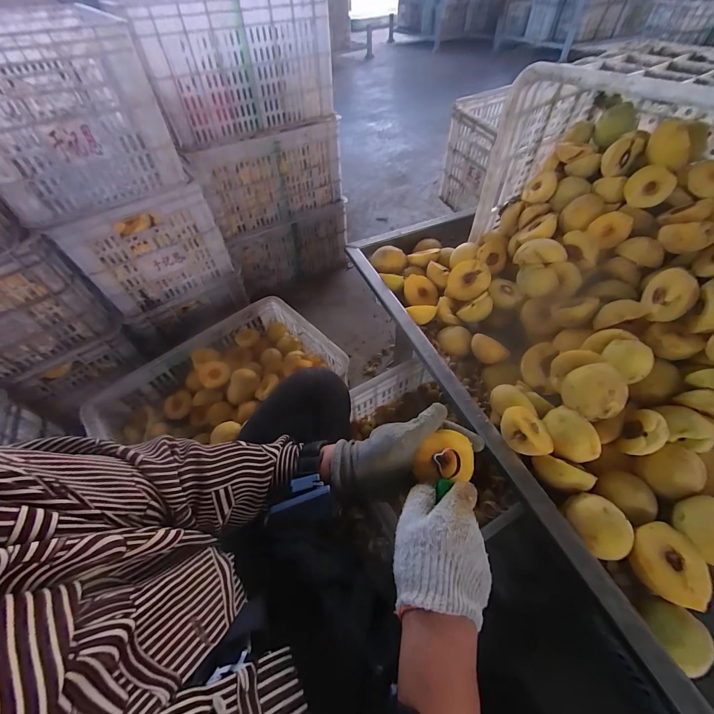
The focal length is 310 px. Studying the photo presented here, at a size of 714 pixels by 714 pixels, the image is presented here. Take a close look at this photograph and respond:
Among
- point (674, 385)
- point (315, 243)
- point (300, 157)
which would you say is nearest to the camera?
point (674, 385)

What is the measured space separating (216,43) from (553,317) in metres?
1.007

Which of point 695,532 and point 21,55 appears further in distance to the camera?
point 21,55

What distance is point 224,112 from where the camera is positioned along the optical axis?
0.855 meters

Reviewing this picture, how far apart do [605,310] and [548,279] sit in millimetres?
99

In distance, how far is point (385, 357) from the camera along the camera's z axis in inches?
42.66

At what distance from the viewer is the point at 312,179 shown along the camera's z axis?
1105 mm

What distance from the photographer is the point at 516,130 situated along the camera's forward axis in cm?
52.2

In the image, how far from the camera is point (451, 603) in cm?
24.2

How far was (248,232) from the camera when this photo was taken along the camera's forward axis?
1.096 m

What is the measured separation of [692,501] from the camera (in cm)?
37.5

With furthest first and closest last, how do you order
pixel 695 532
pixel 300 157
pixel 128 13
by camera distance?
pixel 300 157
pixel 128 13
pixel 695 532

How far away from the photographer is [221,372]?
0.779m

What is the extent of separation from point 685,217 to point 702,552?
47.8 centimetres

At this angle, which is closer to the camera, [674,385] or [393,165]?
[674,385]

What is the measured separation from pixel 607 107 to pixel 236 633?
951mm

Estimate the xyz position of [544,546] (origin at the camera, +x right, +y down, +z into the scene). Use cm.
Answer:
(39.9, 40.5, 66.6)

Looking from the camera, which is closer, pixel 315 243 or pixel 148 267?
pixel 148 267

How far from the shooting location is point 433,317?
61.5 centimetres

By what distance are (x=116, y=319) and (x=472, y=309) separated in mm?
883

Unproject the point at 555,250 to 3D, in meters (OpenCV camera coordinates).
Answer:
(0.336, -0.181, 0.530)

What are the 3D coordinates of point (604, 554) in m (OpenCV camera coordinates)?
(0.279, 0.223, 0.353)

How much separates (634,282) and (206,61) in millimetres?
1065
